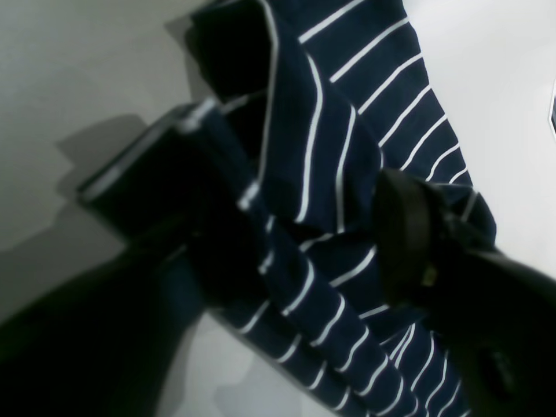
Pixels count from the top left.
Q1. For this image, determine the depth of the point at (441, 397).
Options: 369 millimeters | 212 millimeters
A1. 212 millimeters

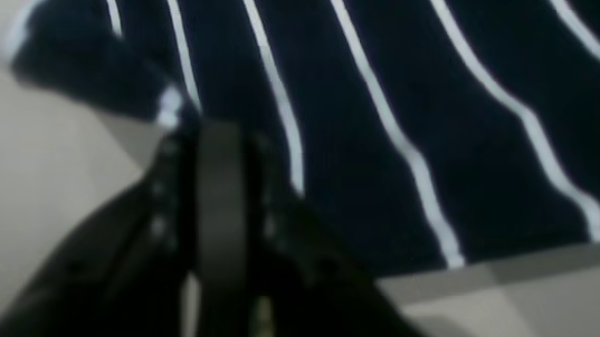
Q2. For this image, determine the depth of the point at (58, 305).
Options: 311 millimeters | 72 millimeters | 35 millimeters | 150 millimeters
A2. 72 millimeters

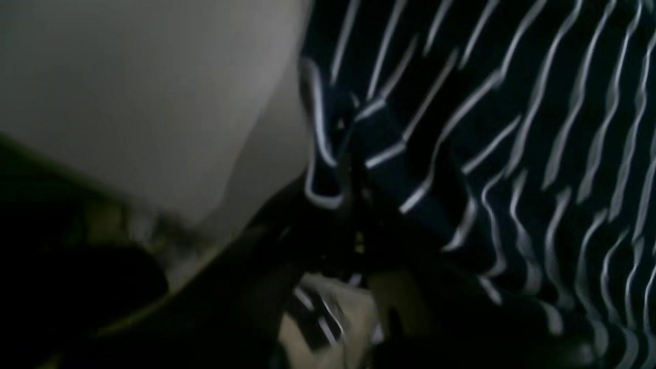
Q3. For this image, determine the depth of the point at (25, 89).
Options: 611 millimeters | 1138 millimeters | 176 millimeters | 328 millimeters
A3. 176 millimeters

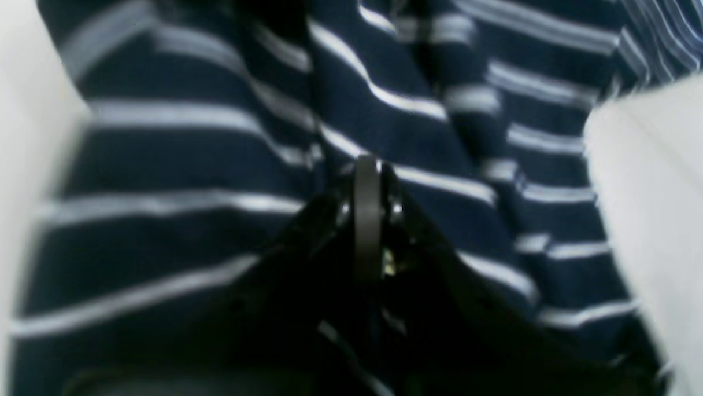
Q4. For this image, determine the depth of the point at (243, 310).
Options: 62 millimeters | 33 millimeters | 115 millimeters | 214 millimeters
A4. 62 millimeters

